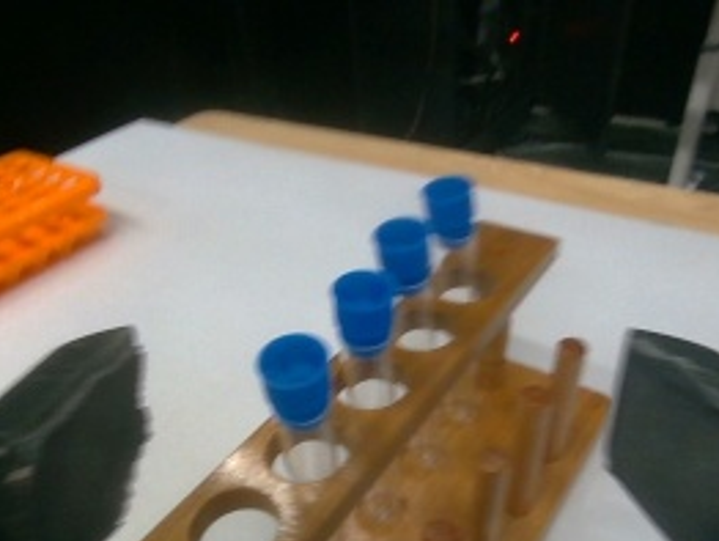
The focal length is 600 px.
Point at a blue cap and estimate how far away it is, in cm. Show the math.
Position in the image: (292, 358)
Edge pixels: (285, 335), (311, 424)
Apparent size = √((311 − 285)² + (424 − 335)²) = 93 px
True size ≈ 2.1 cm
Depth = focal length × true size ÷ apparent size = 600 × 2.1 ÷ 93 = 13.5 cm
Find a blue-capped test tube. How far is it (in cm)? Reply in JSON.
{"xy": [445, 193], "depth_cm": 18.5}
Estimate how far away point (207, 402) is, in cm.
30.6
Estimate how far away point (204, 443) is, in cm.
28.5
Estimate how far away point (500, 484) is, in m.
0.17
